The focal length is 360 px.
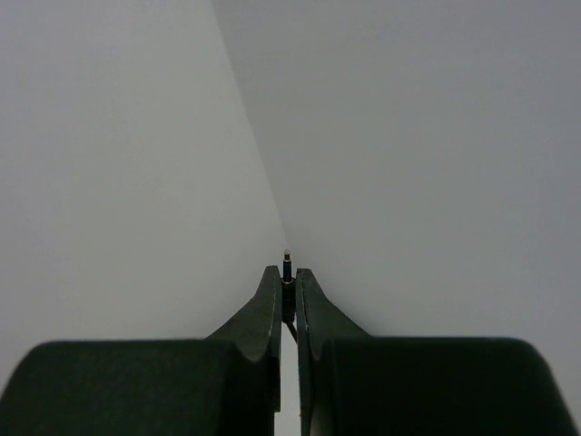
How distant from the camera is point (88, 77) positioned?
666 millimetres

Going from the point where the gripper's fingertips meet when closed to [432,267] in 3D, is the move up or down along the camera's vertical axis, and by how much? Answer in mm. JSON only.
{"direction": "down", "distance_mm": 48}

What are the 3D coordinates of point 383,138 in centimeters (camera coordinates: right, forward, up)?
(12.7, 52.6, 12.4)

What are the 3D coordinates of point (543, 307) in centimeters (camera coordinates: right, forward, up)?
(29.1, 41.8, -10.1)

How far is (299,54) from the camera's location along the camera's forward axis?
0.615 m

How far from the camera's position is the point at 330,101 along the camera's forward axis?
594mm

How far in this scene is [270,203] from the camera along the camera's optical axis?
38.14 inches

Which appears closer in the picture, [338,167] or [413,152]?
[413,152]

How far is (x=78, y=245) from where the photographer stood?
28.91 inches

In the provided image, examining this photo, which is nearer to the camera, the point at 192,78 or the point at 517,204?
the point at 517,204

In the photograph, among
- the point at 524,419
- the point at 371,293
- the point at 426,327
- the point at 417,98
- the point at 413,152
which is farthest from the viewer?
the point at 371,293

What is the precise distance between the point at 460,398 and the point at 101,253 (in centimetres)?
85.4

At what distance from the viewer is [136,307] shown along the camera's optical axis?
839 mm

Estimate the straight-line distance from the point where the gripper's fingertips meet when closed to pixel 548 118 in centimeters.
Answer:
32.6

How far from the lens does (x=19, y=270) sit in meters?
0.686

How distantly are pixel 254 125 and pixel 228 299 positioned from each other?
0.464 metres

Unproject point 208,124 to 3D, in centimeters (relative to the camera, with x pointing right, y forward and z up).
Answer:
(-20.4, 81.9, 22.4)

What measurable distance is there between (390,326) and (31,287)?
28.77 inches

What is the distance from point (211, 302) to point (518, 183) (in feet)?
2.545

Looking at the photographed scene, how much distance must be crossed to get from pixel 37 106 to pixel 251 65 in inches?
16.10

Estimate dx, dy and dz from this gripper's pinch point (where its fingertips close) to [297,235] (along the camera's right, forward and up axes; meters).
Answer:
(0.003, 0.789, -0.013)

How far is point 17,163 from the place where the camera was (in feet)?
2.100

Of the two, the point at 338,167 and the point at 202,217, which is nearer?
the point at 338,167

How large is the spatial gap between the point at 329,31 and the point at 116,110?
44.8cm

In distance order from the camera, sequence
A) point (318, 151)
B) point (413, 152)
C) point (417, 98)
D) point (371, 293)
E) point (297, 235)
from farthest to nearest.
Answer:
point (297, 235) → point (371, 293) → point (318, 151) → point (413, 152) → point (417, 98)

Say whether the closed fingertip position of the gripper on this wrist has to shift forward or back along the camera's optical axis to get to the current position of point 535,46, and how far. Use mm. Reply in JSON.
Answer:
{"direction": "forward", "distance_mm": 172}

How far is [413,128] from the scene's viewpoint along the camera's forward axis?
473 mm
